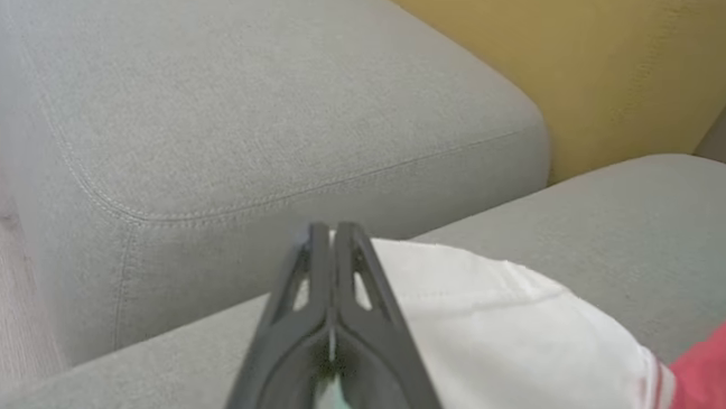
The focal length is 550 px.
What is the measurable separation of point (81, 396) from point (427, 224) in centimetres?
36.9

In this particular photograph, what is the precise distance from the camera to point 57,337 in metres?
0.49

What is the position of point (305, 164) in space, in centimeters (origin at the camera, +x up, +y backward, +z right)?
(3.6, -48.0, -5.1)

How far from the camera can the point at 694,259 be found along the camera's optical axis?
424mm

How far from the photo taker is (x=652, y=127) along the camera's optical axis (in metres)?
0.71

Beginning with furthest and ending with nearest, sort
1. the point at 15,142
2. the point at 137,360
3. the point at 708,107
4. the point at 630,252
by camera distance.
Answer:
the point at 708,107 → the point at 15,142 → the point at 630,252 → the point at 137,360

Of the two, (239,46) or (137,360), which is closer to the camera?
(137,360)

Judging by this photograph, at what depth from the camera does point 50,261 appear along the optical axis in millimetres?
457

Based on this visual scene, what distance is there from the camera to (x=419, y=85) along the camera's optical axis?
609mm

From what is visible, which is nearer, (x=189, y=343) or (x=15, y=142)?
(x=189, y=343)

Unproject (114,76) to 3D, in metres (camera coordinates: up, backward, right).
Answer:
(0.123, -0.507, -0.238)

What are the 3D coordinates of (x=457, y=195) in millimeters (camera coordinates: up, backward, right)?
(10, -580, 98)

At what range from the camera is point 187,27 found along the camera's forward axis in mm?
589

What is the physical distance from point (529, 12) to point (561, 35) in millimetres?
57

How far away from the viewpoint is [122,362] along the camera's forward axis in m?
0.28

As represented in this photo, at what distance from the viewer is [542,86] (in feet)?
2.38

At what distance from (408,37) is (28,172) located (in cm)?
47.2

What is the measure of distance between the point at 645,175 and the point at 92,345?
0.53 metres

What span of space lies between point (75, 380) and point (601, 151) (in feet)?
2.15

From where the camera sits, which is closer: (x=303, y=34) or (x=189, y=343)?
(x=189, y=343)

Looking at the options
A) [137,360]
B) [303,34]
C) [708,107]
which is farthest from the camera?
[708,107]

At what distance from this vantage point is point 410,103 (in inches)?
22.85

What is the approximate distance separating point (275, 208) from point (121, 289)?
0.14 meters
